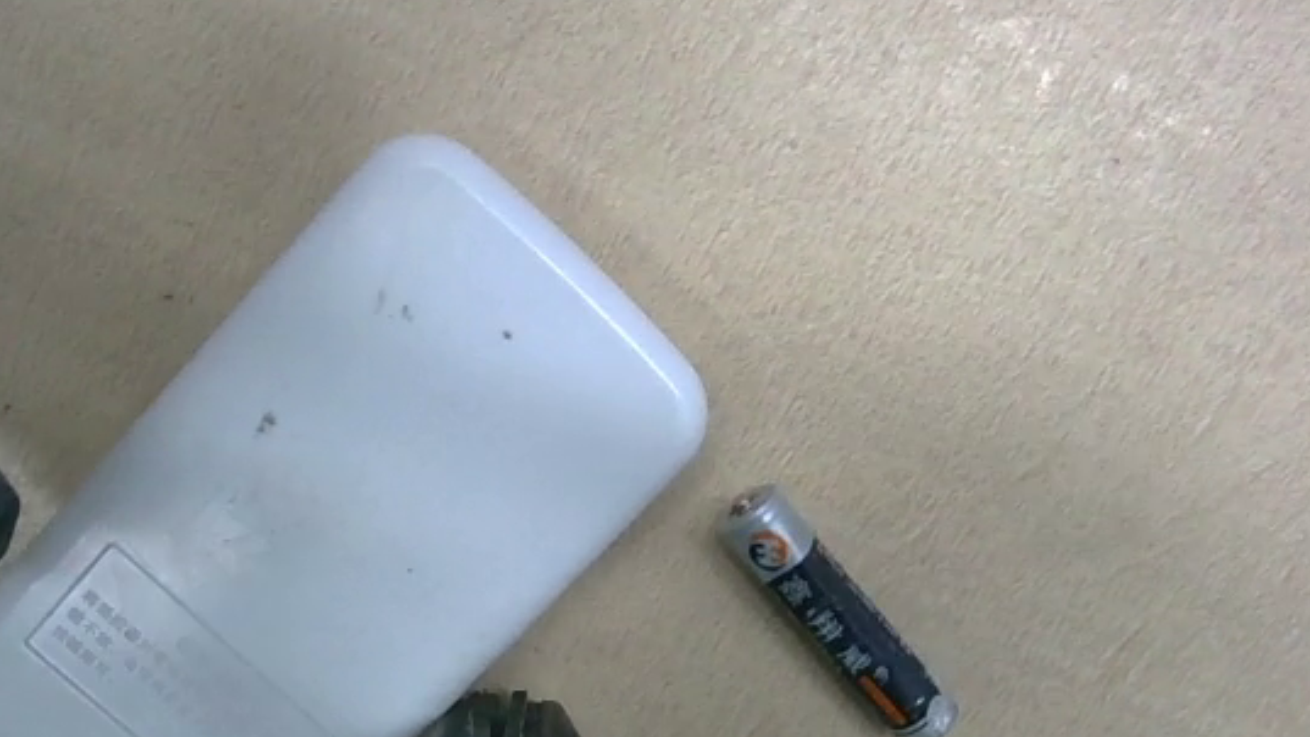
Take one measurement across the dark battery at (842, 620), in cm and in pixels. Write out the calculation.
Physical size: about 4.3 cm
Endpoints: (735, 498), (943, 735)
Size in the image = sqrt((943 - 735)^2 + (735 - 498)^2) = 315 px
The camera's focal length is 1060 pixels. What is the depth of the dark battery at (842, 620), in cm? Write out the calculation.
Depth = focal length * physical size / size in the image = 1060 * 4.3 / 315 = 14.5 cm
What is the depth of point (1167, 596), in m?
0.15
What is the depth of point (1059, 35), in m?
0.14
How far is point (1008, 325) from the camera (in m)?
0.14
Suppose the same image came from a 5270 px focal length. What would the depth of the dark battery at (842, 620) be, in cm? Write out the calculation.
Depth = focal length * physical size / size in the image = 5270 * 4.3 / 315 = 71.9 cm
